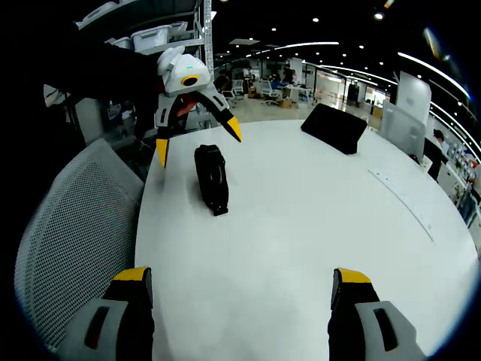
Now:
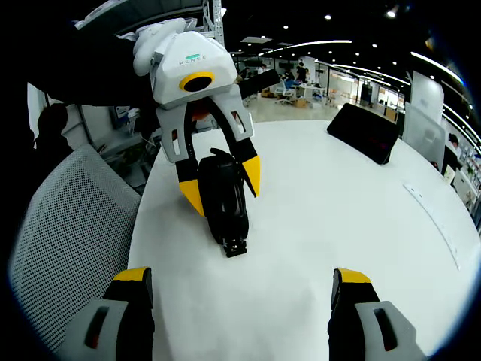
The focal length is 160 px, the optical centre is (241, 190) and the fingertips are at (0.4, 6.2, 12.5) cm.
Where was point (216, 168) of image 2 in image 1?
[207, 153]
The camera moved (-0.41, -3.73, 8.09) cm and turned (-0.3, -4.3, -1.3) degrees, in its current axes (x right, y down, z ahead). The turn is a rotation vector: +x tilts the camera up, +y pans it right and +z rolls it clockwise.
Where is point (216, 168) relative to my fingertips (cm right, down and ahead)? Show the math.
In image 1: (207, 153)
Lens distortion: too large to triangulate
Estimated depth ~ 15.8 cm
Right of the camera = (x - centre x) * depth / focal length = (216 - 241) * 15.8 / 160 = -2.5 cm
Down from the camera = (y - centre y) * depth / focal length = (168 - 190) * 15.8 / 160 = -2.2 cm
From the fingertips = (right, down, depth) - fingertips = (-2.5, -2.2, 15.8) - (0.4, 6.2, 12.5) = (-2.9, -8.4, 3.3) cm
Is that point where the fingertips would close? no
